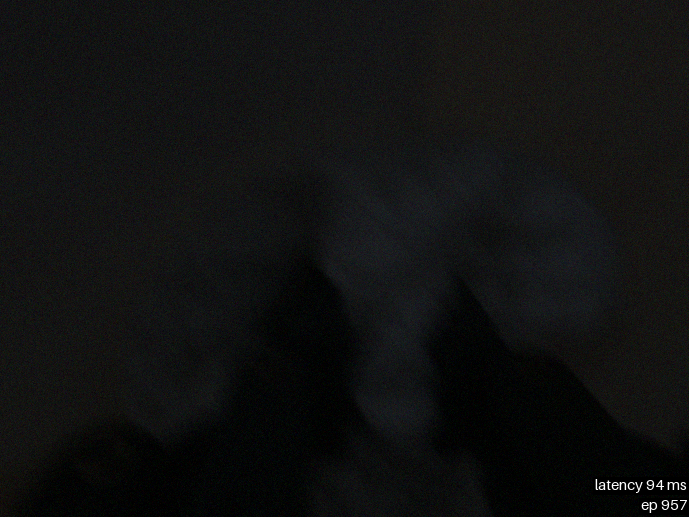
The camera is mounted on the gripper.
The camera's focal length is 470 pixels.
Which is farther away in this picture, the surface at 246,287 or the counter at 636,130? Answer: The counter at 636,130.
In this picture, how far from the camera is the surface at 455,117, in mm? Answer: 208mm.
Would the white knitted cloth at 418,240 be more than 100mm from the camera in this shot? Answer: No.
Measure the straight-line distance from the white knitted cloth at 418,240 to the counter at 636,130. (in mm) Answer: 165mm.
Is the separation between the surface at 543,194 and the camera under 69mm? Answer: No.
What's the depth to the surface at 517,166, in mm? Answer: 95mm.
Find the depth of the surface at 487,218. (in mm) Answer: 95mm.
